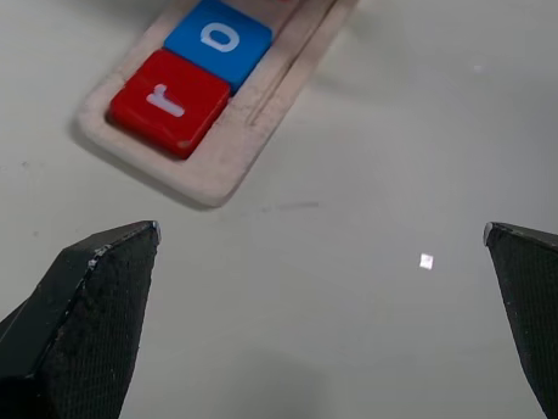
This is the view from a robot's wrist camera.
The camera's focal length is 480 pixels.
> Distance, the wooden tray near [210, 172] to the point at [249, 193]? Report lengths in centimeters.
~1.4 cm
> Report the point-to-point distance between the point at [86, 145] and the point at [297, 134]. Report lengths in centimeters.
~7.0 cm
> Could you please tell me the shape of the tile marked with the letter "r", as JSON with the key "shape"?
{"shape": "square"}
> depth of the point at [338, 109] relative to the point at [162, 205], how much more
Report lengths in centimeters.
~2.5 cm
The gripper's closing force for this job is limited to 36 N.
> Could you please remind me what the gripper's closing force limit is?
It is 36 N.
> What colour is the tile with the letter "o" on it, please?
The tile with the letter "o" is blue.
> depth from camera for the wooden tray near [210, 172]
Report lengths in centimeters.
~15.4 cm
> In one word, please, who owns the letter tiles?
Unknown
